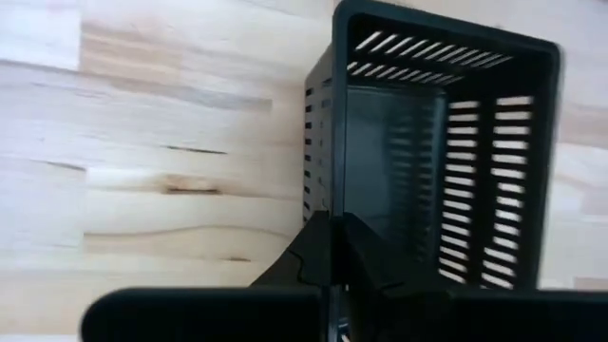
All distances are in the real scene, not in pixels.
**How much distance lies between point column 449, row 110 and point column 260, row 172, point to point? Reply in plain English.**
Point column 449, row 110 and point column 260, row 172 sit about 0.113 metres from each other.

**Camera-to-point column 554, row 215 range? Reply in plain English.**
The picture puts point column 554, row 215 at a depth of 0.204 metres.

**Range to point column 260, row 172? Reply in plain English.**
Point column 260, row 172 sits 0.165 metres from the camera.

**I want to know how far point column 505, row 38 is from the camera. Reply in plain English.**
The camera sees point column 505, row 38 at a depth of 0.115 metres.

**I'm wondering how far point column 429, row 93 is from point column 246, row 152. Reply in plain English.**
Measured point to point, point column 246, row 152 and point column 429, row 93 are 0.107 metres apart.

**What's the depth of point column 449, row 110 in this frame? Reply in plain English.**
The z-distance from the camera to point column 449, row 110 is 0.176 metres.

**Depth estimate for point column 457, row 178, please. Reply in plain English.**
From the lens, point column 457, row 178 is about 0.171 metres away.

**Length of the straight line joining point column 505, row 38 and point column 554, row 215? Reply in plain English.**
The straight-line distance between point column 505, row 38 and point column 554, row 215 is 0.149 metres.

